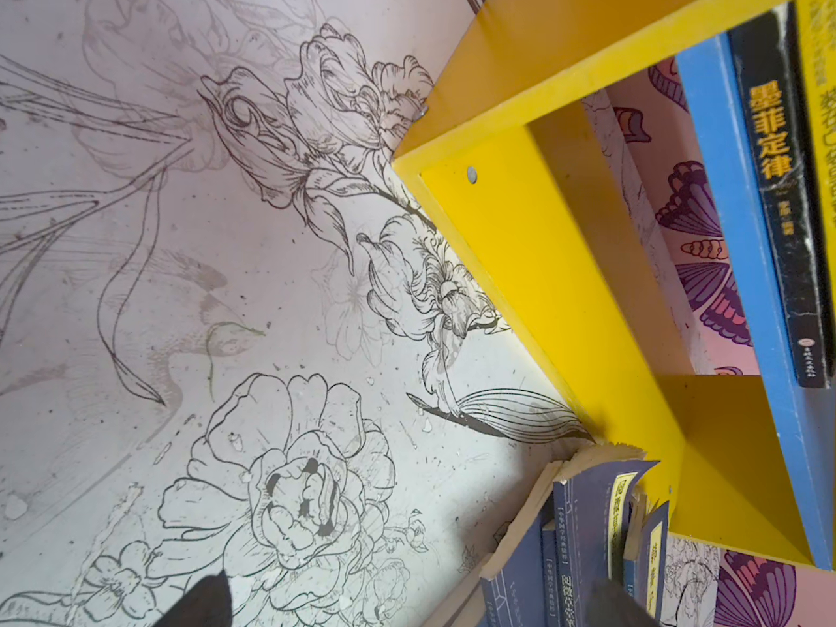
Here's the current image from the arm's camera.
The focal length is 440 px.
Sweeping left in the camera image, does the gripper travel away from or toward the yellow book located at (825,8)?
away from

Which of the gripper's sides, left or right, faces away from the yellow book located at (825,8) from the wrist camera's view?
left

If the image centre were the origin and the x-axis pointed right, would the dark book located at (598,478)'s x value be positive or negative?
positive

